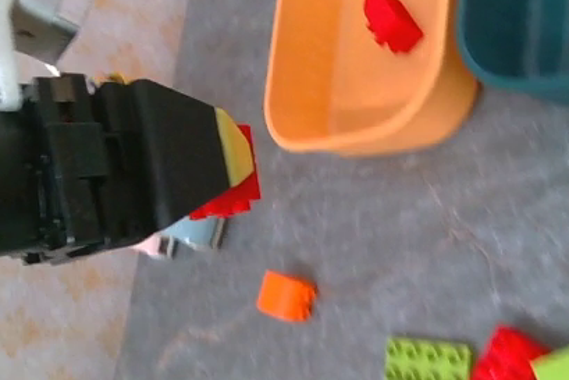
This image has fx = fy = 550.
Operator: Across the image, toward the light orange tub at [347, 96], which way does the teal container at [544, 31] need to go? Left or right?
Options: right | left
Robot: left
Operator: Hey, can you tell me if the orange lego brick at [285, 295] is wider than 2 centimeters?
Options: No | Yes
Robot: Yes
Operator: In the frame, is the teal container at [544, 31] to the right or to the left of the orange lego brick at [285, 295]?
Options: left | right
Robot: right
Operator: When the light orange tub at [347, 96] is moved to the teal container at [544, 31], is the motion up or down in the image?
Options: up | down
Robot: up
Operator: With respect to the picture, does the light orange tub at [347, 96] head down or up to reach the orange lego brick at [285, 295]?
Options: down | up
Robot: down
